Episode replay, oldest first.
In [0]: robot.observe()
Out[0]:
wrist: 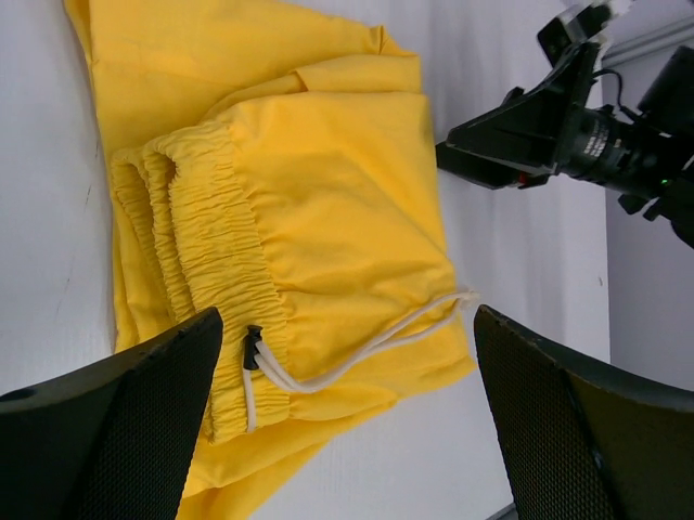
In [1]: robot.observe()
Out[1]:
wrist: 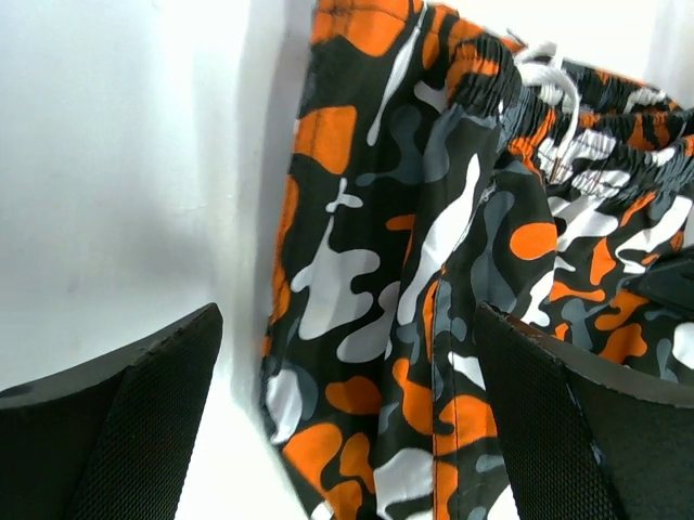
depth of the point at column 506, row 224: 129 mm.
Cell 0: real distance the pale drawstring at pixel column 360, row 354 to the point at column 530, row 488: 176 mm.
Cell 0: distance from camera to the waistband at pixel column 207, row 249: 224 mm.
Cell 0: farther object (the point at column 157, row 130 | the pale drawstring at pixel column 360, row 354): The pale drawstring at pixel column 360, row 354.
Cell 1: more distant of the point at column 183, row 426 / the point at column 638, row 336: The point at column 638, row 336.
